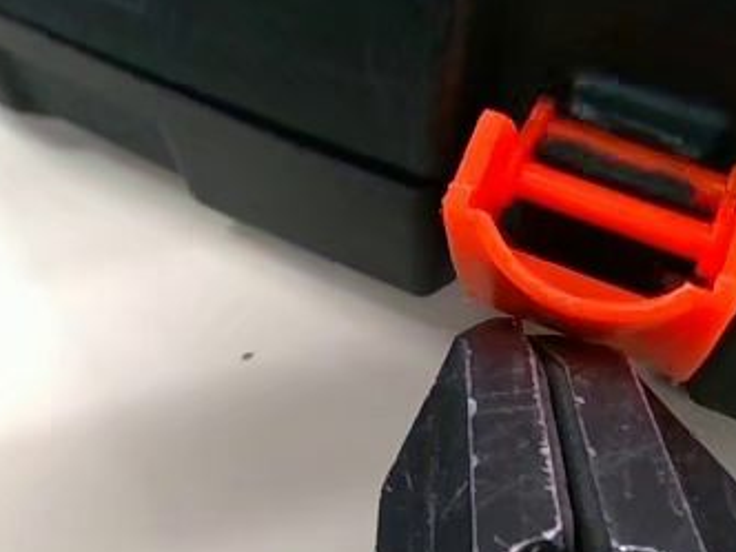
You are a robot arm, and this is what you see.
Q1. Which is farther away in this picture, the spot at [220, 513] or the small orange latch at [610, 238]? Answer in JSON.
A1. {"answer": "spot at [220, 513]"}

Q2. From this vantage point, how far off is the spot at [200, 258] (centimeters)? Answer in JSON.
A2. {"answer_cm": 12.8}

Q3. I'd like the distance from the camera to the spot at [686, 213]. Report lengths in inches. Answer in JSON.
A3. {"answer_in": 3.1}

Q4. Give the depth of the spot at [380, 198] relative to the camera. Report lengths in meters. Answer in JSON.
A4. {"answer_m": 0.103}

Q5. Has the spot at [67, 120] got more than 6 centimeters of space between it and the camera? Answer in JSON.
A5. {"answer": true}

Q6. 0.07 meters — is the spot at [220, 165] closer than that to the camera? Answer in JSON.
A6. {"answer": false}

